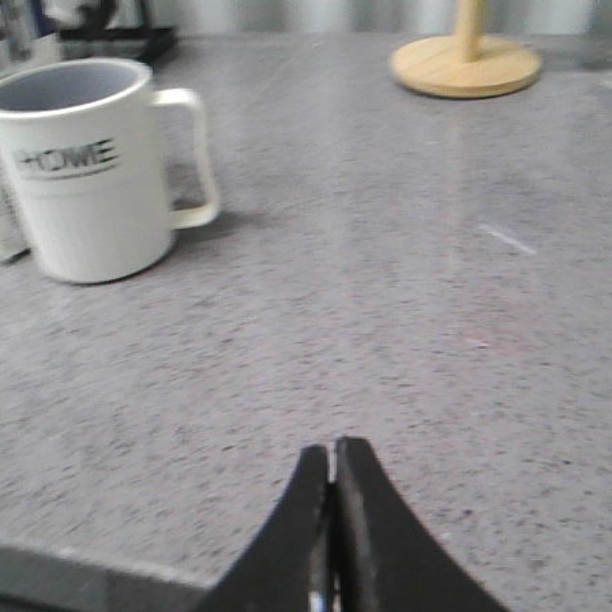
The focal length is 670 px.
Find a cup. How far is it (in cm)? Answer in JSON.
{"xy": [71, 126], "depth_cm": 29.9}
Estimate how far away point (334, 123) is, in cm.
51.4
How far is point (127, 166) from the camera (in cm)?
32.4
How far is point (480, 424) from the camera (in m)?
0.259
